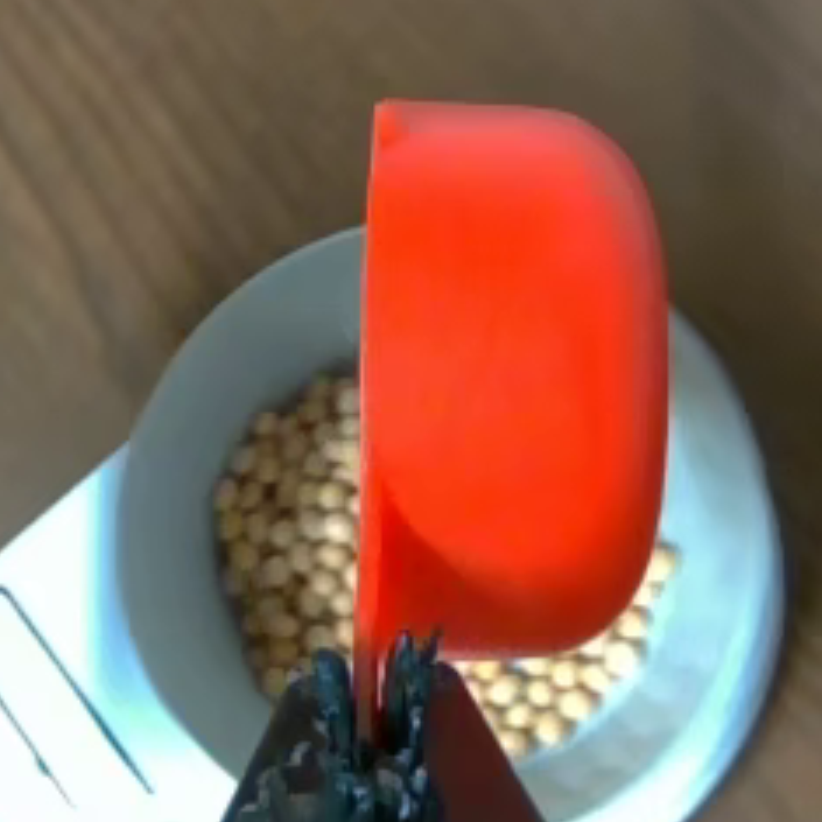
- Which of the red-orange plastic scoop and the bowl is the camera farther from?
= bowl
- Can you estimate how wide the red-orange plastic scoop actually is in centimeters? Digits only.
= 3.0
- I need the length of the red-orange plastic scoop. Answer in centimeters. Digits only.
= 5.7
